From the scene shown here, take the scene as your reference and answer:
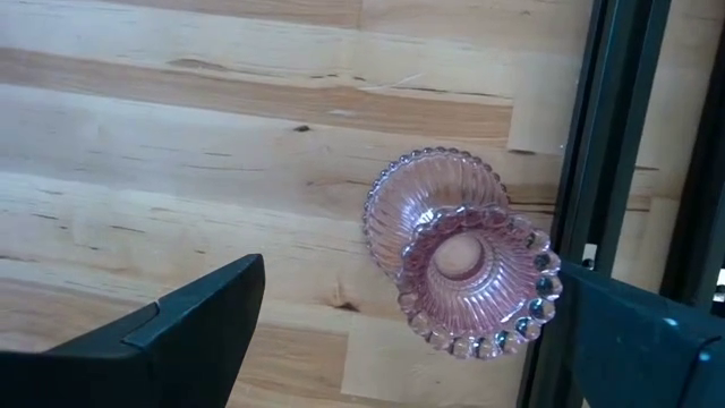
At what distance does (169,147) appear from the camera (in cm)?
17.6

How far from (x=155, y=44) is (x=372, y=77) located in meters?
0.103

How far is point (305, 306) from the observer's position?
0.180 meters

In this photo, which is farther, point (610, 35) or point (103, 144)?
point (103, 144)

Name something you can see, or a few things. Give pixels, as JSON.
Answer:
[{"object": "pink ribbed glass holder", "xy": [465, 266]}]

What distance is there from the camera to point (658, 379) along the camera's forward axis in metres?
0.066

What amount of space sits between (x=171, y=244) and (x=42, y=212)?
0.231 ft

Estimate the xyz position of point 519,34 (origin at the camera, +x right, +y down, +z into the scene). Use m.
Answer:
(0.065, -0.073, 0.158)

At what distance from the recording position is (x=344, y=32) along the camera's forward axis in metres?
0.163

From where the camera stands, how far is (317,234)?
175mm

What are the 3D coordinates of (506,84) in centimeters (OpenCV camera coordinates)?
(6.1, -5.2, 16.1)

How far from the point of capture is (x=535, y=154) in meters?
0.164

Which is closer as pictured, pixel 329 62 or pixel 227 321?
pixel 227 321

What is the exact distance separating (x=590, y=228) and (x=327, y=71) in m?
0.131

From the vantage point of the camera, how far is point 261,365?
186mm

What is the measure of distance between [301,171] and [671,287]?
6.89 inches

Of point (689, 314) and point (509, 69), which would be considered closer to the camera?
point (689, 314)

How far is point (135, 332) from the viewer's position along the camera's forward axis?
2.41 inches
